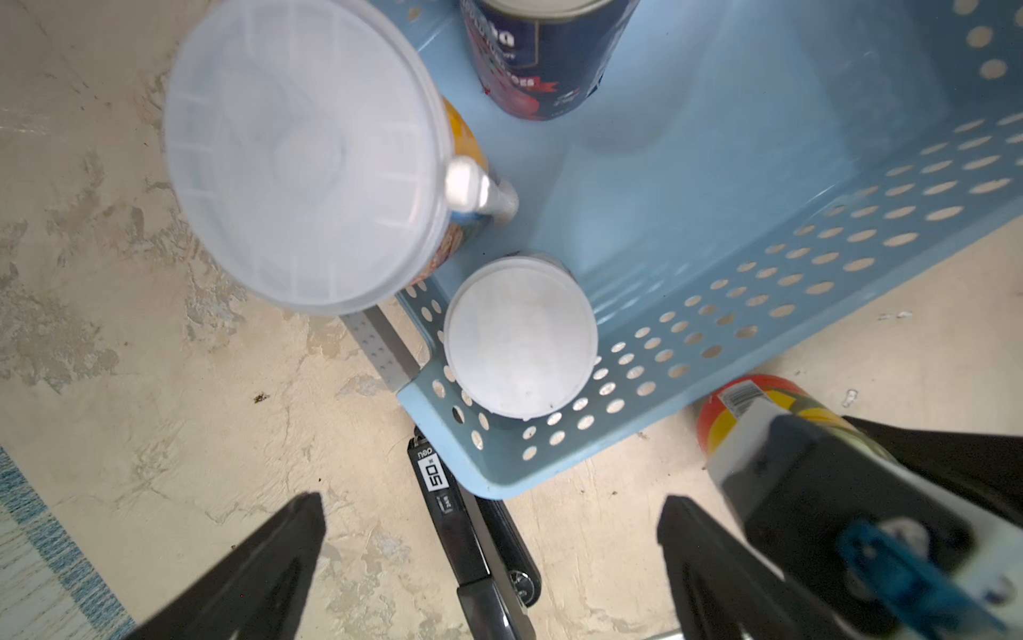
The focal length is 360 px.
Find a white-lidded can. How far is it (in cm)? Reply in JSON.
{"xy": [520, 323], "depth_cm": 14.8}
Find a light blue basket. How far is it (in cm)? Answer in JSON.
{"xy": [786, 154], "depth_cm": 19.0}
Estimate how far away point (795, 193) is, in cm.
19.3
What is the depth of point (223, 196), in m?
0.08
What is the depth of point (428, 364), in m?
0.17
